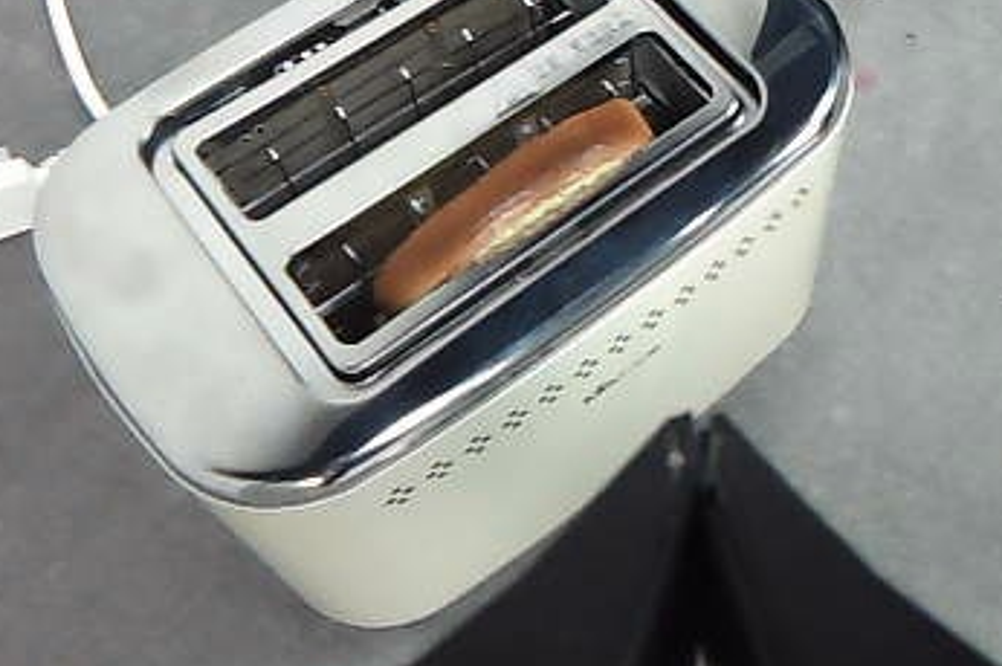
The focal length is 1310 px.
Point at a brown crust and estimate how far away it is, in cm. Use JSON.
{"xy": [554, 169], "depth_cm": 40.1}
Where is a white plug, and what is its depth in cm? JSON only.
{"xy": [1, 192], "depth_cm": 58.0}
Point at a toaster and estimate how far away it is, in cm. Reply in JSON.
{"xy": [389, 453], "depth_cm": 36.3}
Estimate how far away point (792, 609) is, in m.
0.09
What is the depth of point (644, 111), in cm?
44.4
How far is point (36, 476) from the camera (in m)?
0.53
